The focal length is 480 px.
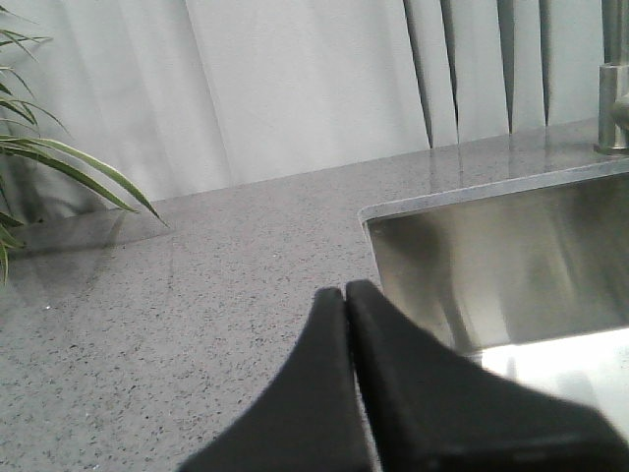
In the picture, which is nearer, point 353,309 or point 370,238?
point 353,309

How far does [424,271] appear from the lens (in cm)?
48.8

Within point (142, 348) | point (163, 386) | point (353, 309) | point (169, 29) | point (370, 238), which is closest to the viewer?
point (353, 309)

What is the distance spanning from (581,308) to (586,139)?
0.694 feet

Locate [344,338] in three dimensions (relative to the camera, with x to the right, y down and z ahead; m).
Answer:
(0.007, 0.022, 0.088)

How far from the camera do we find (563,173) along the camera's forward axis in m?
0.52

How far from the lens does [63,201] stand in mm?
686

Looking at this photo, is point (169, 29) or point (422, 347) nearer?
point (422, 347)

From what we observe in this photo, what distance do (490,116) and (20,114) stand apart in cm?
60.1

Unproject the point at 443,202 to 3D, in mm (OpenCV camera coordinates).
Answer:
(152, -14, 527)

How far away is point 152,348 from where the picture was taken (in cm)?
34.4

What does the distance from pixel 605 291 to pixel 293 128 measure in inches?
16.07

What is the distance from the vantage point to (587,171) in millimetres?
511

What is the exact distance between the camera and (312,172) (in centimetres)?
66.9

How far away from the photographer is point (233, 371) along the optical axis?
308 millimetres

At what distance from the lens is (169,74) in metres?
0.62

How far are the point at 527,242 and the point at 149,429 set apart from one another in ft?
1.31

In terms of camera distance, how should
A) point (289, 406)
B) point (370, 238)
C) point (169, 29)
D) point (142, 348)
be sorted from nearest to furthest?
point (289, 406) → point (142, 348) → point (370, 238) → point (169, 29)

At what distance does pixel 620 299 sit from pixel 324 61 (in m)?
0.43

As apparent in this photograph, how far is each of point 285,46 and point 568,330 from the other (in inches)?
18.16

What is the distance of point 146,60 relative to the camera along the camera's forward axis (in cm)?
61.5

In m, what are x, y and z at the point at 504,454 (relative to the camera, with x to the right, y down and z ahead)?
(0.019, 0.023, 0.047)
